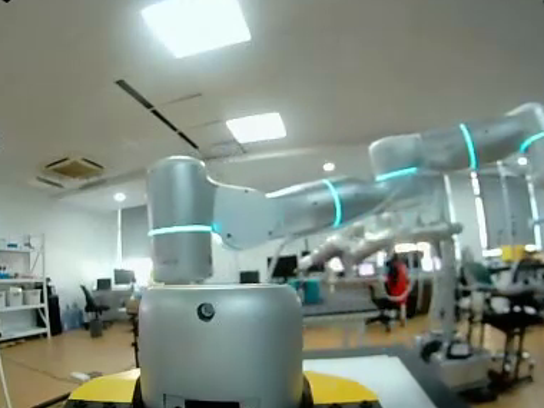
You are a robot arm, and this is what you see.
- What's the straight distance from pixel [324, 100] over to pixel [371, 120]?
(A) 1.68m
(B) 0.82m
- (B) 0.82m
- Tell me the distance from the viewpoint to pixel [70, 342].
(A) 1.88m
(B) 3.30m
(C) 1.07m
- (B) 3.30m
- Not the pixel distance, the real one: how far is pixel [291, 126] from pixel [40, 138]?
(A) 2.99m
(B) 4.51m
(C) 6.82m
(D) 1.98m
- (A) 2.99m
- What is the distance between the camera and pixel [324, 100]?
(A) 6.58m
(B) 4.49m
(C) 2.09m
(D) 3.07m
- (D) 3.07m
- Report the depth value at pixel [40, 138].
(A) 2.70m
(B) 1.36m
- (A) 2.70m
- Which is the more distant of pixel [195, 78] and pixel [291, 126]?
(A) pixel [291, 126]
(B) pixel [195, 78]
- (A) pixel [291, 126]
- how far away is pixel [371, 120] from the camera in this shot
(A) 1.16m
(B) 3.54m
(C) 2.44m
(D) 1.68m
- (B) 3.54m
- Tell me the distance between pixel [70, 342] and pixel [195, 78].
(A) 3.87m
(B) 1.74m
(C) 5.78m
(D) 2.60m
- (A) 3.87m
